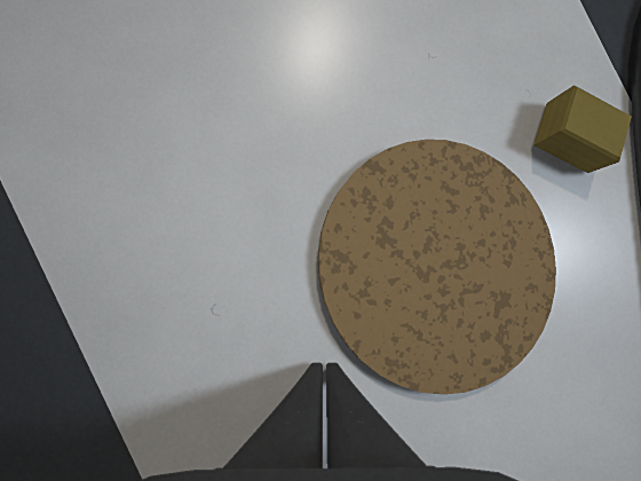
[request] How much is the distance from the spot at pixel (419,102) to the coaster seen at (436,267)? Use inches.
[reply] 2.5
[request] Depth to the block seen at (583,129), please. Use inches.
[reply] 5.0
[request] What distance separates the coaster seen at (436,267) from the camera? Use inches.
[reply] 4.8
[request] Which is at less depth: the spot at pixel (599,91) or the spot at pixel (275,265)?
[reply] spot at pixel (275,265)
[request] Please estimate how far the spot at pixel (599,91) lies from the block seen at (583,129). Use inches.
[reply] 1.6
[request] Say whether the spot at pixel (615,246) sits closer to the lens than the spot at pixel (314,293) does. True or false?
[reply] False
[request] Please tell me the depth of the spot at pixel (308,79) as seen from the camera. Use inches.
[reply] 5.1
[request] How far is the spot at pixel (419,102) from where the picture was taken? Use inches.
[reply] 5.3
